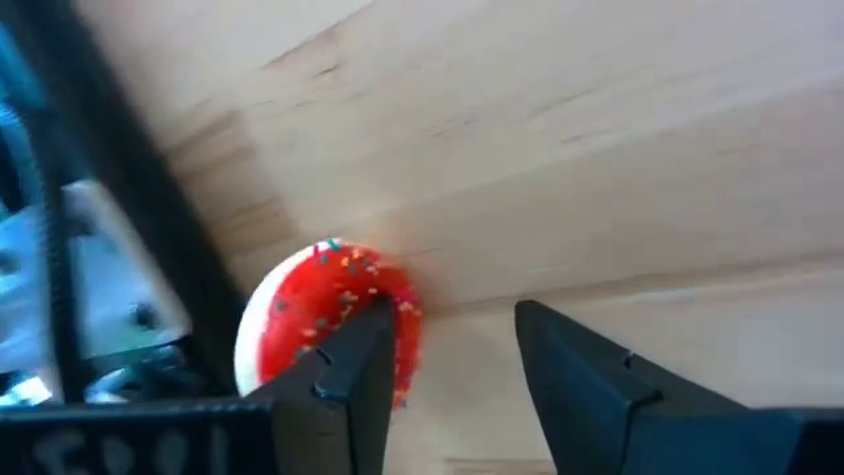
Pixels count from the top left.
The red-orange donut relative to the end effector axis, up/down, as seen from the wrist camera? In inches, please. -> up by 0.6 inches
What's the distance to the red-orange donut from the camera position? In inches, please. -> about 3.7 inches
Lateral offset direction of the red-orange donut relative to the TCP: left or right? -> left
